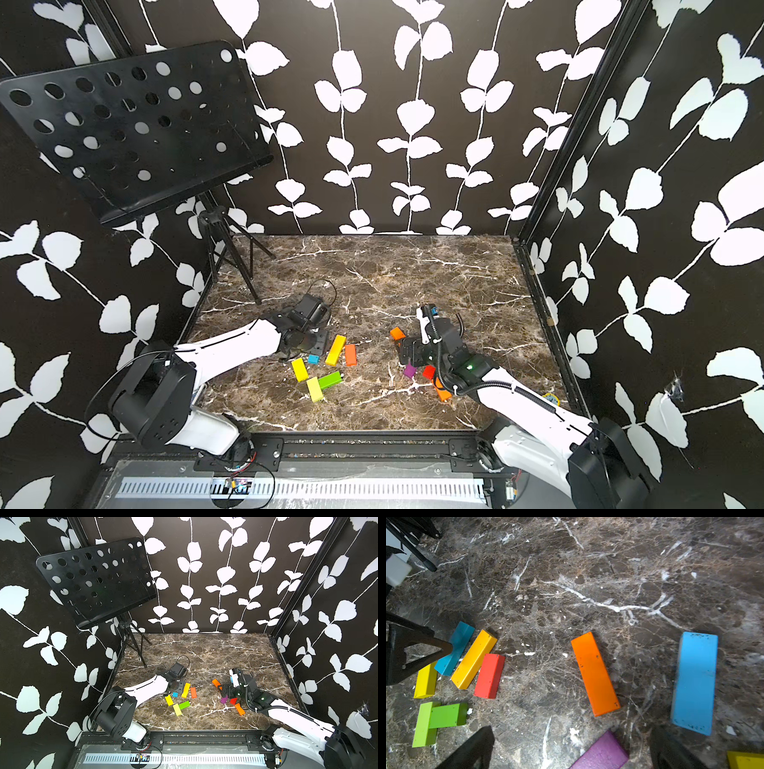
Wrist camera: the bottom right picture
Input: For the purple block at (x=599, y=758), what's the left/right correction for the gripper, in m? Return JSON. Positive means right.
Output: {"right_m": 0.031}
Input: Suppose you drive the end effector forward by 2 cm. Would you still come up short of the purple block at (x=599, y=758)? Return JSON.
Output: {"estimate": true}
